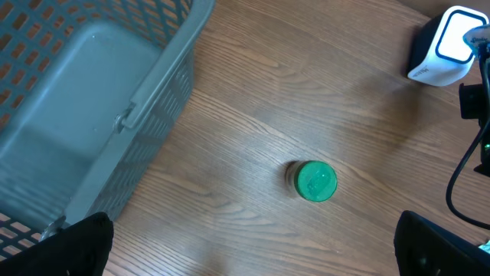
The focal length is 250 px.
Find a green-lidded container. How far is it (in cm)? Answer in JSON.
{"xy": [310, 175], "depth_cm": 39.4}
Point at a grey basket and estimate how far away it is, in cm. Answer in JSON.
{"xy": [96, 88], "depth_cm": 46.1}
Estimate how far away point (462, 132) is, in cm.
51.7
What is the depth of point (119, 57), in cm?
47.1
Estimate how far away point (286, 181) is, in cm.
47.2
